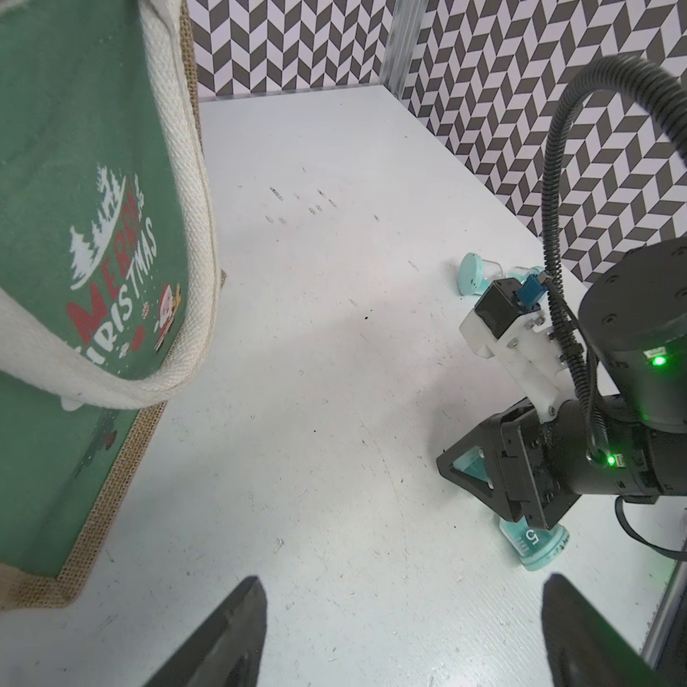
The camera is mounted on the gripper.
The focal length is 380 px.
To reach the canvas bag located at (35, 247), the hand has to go left.
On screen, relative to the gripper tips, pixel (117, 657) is lower.
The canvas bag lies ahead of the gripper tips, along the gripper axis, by 6.1 cm.
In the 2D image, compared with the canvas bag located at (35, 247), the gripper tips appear lower.
